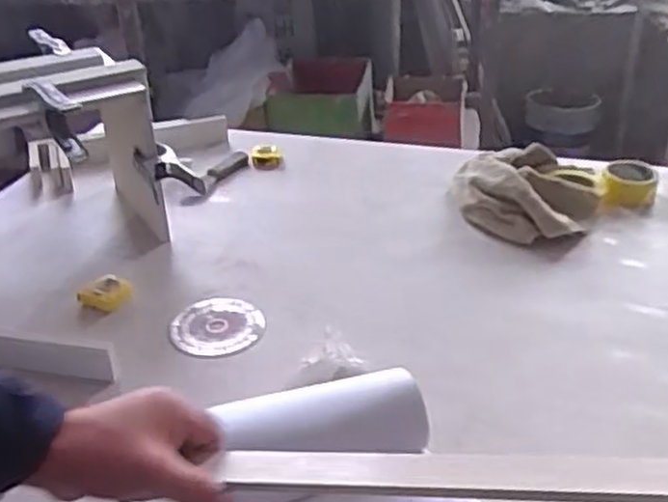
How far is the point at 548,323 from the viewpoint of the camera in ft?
3.284

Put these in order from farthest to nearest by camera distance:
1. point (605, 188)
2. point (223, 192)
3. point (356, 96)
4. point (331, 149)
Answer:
point (356, 96) > point (331, 149) > point (223, 192) > point (605, 188)

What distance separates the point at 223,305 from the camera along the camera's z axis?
3.588 feet

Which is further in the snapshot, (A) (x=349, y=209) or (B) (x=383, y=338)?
(A) (x=349, y=209)

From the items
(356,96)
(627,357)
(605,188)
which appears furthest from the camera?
(356,96)

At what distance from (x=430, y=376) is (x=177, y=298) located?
0.394 metres

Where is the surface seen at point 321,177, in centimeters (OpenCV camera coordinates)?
(-2.4, -14.1, 147.3)

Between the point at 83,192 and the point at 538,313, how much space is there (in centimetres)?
87.9

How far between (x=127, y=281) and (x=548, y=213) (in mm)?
650

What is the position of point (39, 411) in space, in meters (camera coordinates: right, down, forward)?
(-0.188, 0.102, 0.485)

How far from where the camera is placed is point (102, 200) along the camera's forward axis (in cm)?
140.1

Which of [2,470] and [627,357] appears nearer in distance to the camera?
[2,470]

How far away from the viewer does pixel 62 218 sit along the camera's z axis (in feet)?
4.448

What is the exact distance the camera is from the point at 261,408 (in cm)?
79.0

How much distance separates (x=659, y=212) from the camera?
4.119 feet

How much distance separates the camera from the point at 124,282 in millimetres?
1134

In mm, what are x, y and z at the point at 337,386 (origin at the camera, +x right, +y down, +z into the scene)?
(4, 143, 813)

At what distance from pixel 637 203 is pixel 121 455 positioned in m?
1.029

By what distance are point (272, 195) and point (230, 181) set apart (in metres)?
0.096

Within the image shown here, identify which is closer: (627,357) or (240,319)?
(627,357)

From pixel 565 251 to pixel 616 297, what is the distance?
145 millimetres

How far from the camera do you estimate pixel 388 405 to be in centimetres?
79.3

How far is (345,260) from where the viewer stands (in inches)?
46.48
